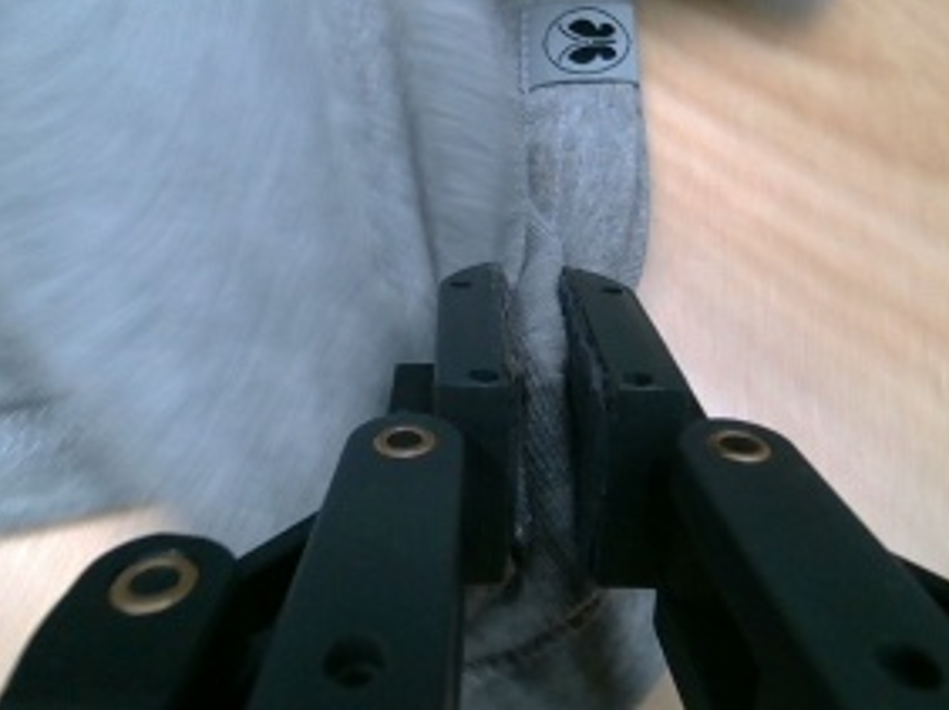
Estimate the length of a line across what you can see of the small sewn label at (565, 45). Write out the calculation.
Physical span: about 2.0 cm
Edge pixels: (522, 48), (633, 41)
Span in pixels = sqrt((633 - 522)^2 + (48 - 41)^2) = 111 px
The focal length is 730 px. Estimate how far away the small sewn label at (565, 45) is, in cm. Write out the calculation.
Distance = focal length * physical span / span in pixels = 730 * 2.0 / 111 = 13.2 cm
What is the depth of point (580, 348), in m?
0.09
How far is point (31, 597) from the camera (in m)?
0.10
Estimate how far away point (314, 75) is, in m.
0.12
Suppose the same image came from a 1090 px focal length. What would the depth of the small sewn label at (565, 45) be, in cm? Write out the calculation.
Distance = focal length * physical span / span in pixels = 1090 * 2.0 / 111 = 19.6 cm
